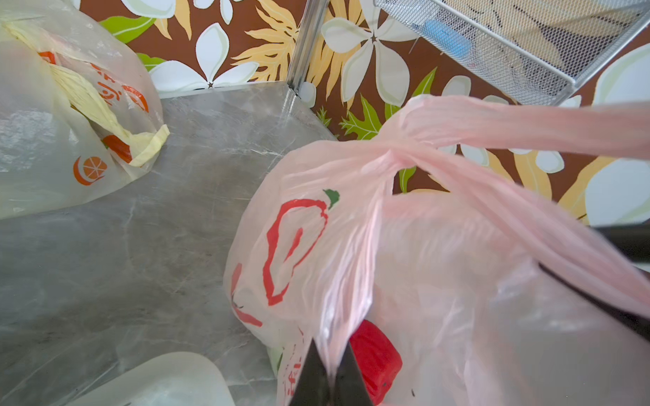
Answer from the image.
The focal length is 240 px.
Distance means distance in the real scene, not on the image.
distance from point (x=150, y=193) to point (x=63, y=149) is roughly 11 centimeters
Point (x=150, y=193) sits 32 centimeters from the camera.
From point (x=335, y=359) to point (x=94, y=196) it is 33 centimeters.
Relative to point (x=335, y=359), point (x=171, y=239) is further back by 23 centimeters.
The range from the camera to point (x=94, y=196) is 27 centimeters.
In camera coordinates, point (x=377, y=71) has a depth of 49 centimeters.
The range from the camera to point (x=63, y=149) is 22 centimeters.
